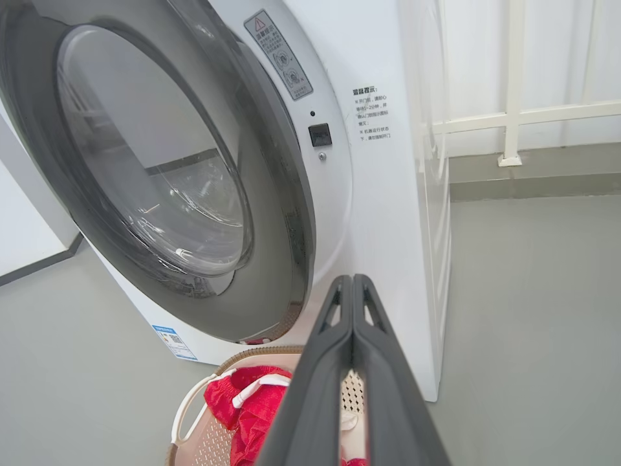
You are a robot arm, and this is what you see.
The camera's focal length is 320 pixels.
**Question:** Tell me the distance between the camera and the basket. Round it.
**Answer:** 45 centimetres

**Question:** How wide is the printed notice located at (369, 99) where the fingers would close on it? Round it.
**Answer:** 3 centimetres

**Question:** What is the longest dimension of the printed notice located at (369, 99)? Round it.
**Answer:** 5 centimetres

